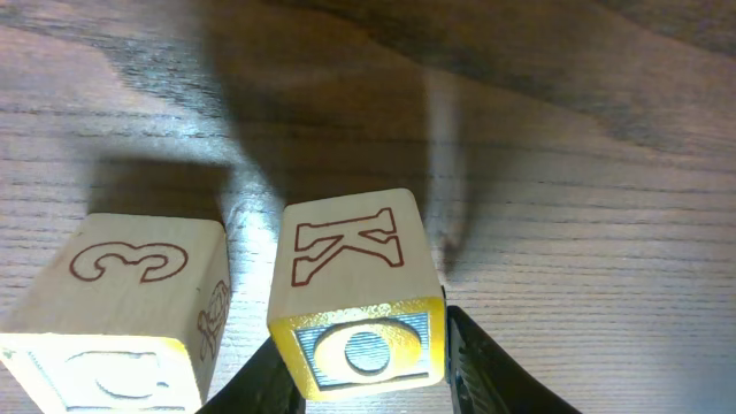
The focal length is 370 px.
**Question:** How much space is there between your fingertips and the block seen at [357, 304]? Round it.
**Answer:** about 4 cm

